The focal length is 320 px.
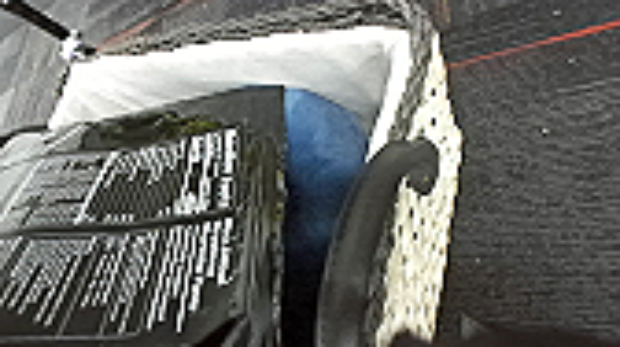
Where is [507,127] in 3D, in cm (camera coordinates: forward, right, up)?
(28.0, 18.0, 4.3)

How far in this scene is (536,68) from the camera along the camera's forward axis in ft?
0.924

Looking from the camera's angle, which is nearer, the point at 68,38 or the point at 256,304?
the point at 256,304

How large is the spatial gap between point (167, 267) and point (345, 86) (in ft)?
0.527

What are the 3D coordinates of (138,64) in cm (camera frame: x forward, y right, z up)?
(29.4, -14.9, 10.2)

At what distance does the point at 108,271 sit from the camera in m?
0.163

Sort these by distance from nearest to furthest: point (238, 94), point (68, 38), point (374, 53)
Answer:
point (374, 53) < point (238, 94) < point (68, 38)

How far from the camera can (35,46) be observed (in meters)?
1.004

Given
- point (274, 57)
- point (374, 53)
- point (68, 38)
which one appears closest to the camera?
point (374, 53)

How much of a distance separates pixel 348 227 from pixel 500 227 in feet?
0.713

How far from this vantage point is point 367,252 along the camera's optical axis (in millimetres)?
101

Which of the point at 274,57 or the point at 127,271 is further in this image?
the point at 274,57

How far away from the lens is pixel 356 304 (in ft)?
0.309

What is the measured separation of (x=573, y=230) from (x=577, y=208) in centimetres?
1.7

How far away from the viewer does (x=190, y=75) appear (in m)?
0.281

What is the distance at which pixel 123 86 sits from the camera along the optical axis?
13.69 inches

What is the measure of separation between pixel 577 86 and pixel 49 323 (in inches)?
15.30

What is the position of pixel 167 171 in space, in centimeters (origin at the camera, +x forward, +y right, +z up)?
(20.6, -8.5, 0.3)

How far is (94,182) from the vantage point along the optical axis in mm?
208

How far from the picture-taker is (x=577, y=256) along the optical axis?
0.233 meters

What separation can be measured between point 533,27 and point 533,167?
0.135 m

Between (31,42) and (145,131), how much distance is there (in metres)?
1.173

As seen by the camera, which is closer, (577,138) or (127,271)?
(127,271)
